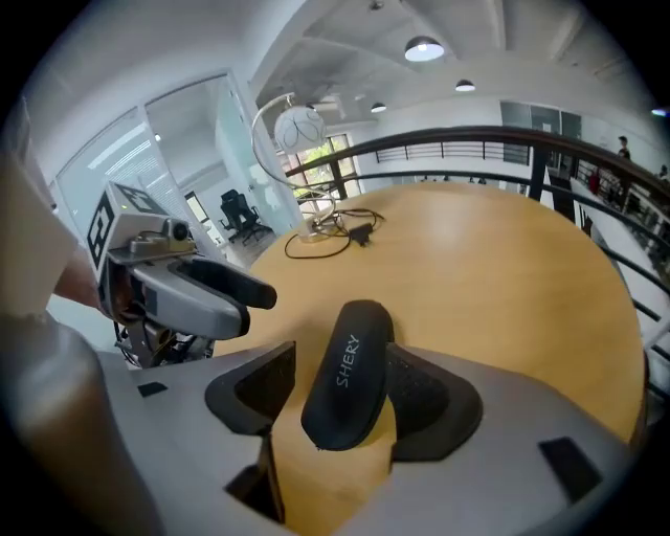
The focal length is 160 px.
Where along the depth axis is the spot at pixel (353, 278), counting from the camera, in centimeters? 29.3 centimeters
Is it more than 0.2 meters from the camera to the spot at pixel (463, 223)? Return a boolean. true
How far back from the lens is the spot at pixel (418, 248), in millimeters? 300 millimeters
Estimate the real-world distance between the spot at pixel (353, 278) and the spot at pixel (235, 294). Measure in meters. 0.199 meters
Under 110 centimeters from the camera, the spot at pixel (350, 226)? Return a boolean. true
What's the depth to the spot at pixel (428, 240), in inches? 12.2 inches
